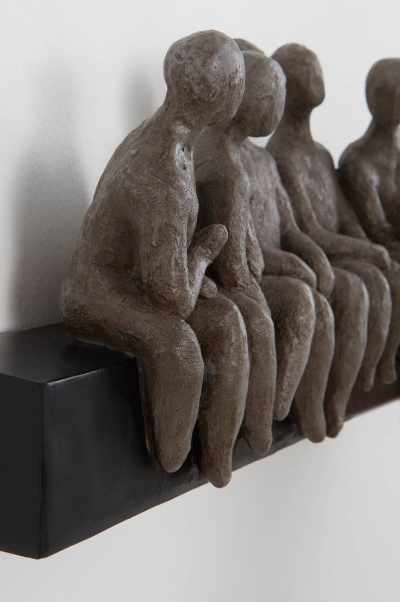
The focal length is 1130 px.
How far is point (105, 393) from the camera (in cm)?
41.0
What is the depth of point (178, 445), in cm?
42.1
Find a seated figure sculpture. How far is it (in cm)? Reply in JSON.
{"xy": [168, 265], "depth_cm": 40.4}
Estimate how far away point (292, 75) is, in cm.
52.0
